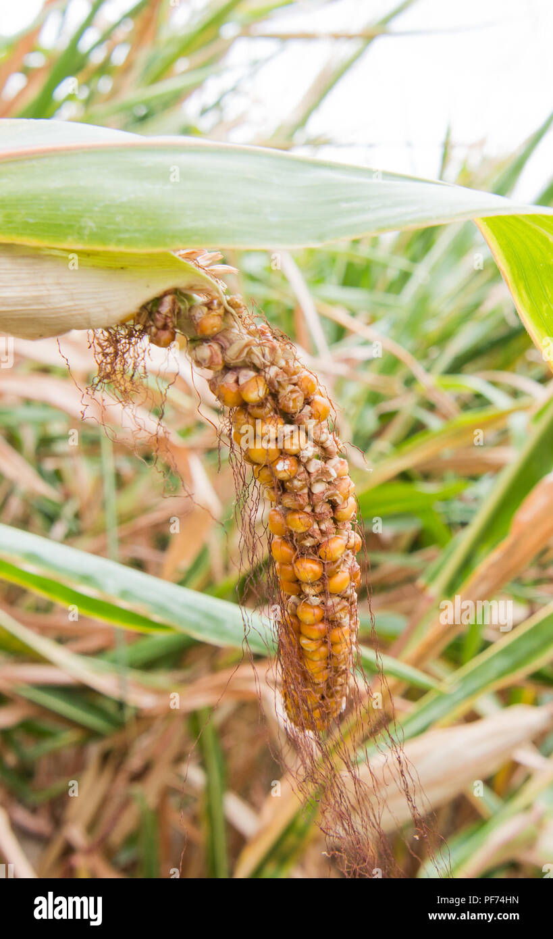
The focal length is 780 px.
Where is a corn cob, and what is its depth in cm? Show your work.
Location: (288, 484)
Endpoints: (228, 296), (341, 710)
Apparent size = √((341 - 228)² + (710 - 296)²) = 429 px
True size ≈ 14.5 cm
Distance = focal length · true size / apparent size = 780 · 14.5 / 429 = 26.4 cm
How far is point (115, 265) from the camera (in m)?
0.245
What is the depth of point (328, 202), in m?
0.236
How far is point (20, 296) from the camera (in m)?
0.247
